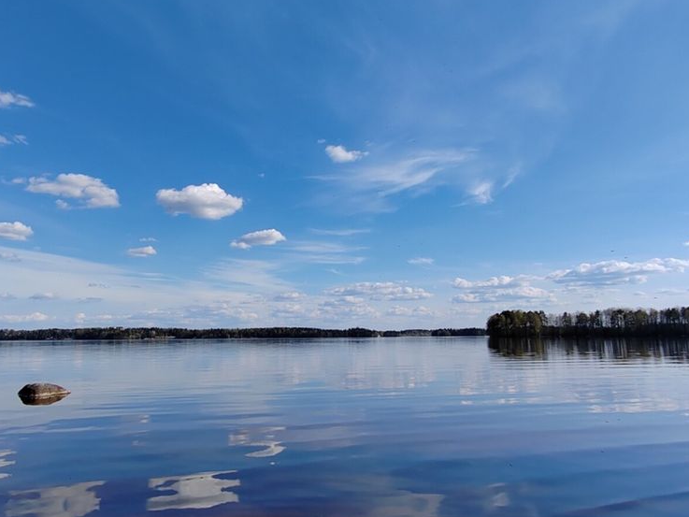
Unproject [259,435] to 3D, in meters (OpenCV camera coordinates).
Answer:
(-2.93, 6.09, 18.57)

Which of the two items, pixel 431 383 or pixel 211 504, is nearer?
pixel 211 504

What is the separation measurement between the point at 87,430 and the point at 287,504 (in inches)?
481

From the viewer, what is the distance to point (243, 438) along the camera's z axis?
18.1 meters

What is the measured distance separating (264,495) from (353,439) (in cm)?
652

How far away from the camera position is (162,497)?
11501mm

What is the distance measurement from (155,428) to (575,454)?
14.2m

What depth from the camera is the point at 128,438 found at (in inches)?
717

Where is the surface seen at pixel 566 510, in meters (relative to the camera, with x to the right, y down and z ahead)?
(4.32, 4.96, 10.71)

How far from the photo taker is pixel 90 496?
1163 cm

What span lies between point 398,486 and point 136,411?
52.9 ft

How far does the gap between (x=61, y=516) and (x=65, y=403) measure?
19.9 m

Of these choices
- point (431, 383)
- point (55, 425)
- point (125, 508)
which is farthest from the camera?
point (431, 383)

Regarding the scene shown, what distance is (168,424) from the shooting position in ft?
68.0

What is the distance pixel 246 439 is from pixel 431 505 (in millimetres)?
8361

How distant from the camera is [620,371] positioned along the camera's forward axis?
146 feet

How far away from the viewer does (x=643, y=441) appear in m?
17.1

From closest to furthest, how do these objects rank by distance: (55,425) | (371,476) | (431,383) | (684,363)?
(371,476) → (55,425) → (431,383) → (684,363)

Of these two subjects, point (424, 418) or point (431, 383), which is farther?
point (431, 383)

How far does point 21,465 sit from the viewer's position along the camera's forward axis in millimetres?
14647

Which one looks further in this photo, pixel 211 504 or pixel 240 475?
pixel 240 475

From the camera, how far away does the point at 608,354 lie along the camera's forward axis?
2975 inches

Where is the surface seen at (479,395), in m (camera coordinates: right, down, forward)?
(7.19, 7.44, 29.40)
